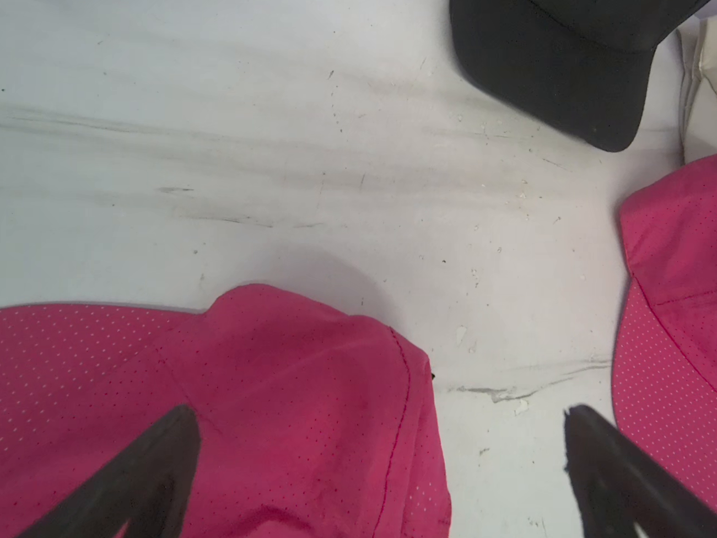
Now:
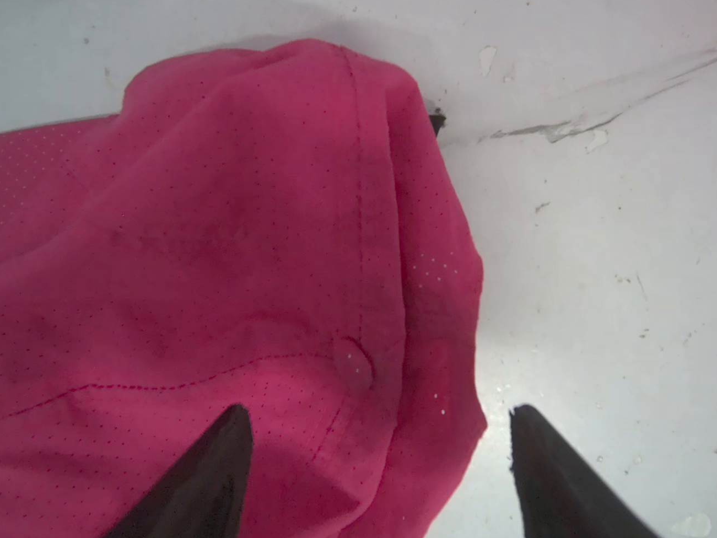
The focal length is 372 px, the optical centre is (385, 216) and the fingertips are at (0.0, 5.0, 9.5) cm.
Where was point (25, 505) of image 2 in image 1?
out of view
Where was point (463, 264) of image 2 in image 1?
[440, 500]
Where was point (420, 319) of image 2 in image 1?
out of view
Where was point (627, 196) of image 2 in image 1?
[538, 454]
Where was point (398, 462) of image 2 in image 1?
out of view
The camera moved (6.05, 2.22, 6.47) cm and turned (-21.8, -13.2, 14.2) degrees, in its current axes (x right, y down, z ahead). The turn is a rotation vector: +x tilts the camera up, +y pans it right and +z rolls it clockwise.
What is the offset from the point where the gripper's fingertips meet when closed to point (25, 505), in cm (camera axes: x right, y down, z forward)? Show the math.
Same point in image 1: out of view, so can't triangulate
Depth by eye ≈ 11.9 cm
Right of the camera ≈ -11.6 cm
Down from the camera ≈ 8.7 cm
From the fingertips = (right, down, depth) - fingertips = (-11.6, 8.7, 11.9) - (0.0, 5.0, 9.5) = (-11.6, 3.7, 2.4) cm
Between the fingers? no
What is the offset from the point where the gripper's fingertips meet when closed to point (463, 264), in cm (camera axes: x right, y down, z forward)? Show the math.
Same point in image 1: (440, 500)
Lens distortion: small
Corrected for the turn = (440, 500) rotated by (21.8, 13.2, -14.2) degrees = (560, 304)
Disparity in x = 560 - 463 = 97 px
Pixels from centre = 560 - 385 = 175 px
Depth = (focal length * move right - pixels from centre * move ahead) / disparity = (372 * 6.05 - 175 * 6.47) / 97 = (2250.6 - 1132.25) / 97 = 1118.35 / 97 = 11.5 cm
Right of the camera = (x - centre x) * depth / focal length = (463 - 385) * 11.5 / 372 = 2.4 cm
Down from the camera = (y - centre y) * depth / focal length = (264 - 216) * 11.5 / 372 = 1.5 cm
From the fingertips = (right, down, depth) - fingertips = (2.4, 1.5, 11.5) - (0.0, 5.0, 9.5) = (2.4, -3.5, 2.0) cm
Between the fingers? no
